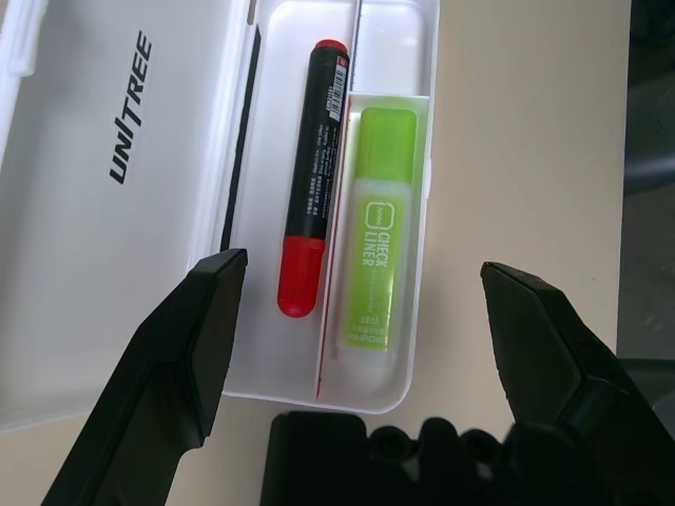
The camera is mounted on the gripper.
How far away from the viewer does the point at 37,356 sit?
Its depth is about 11.3 cm.
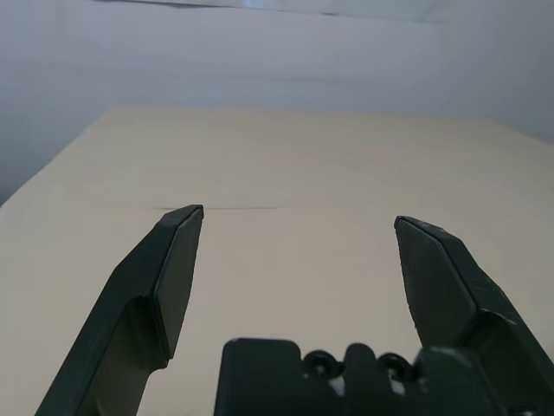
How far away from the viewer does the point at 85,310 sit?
Its depth is about 29.7 cm.
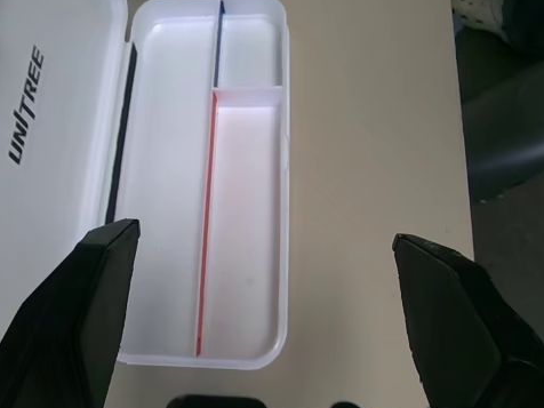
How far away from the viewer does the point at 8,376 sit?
Its depth is about 6.7 cm.
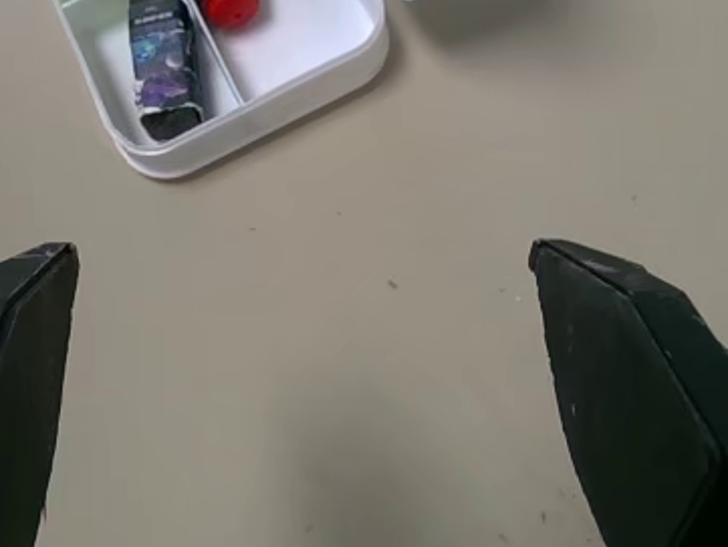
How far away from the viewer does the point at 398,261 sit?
Its depth is about 21.2 cm.
